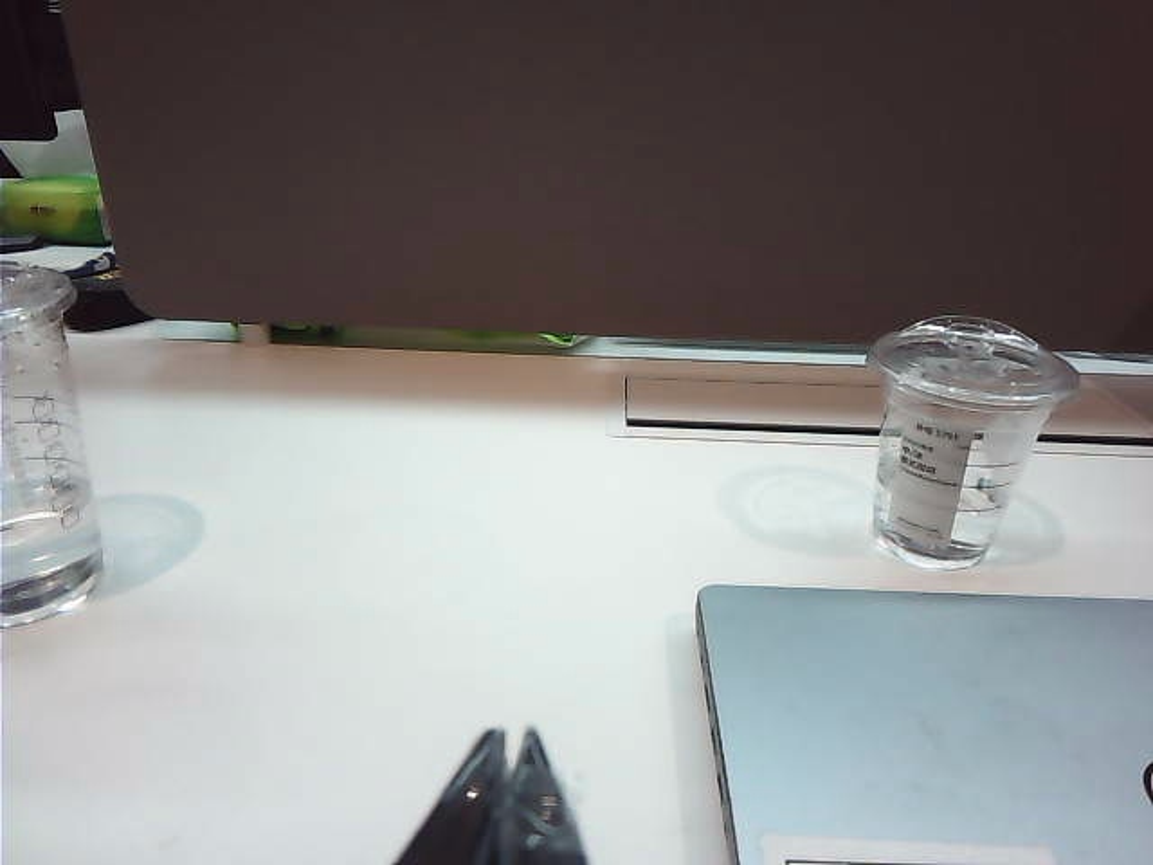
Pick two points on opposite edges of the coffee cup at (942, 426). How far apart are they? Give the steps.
Actual span ~ 13.0 cm
Opposite edges: (879, 543), (999, 323)
Span in the image = sqrt((999 - 879)**2 + (543 - 323)**2) = 251 px
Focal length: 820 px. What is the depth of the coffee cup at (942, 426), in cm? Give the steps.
Distance = focal length * actual span / span in the image = 820 * 13.0 / 251 = 42.5 cm
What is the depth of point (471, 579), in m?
0.408
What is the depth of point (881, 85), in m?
0.582
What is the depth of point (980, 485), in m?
0.399
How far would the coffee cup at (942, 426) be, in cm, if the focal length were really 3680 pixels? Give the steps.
Distance = focal length * actual span / span in the image = 3680 * 13.0 / 251 = 190.6 cm
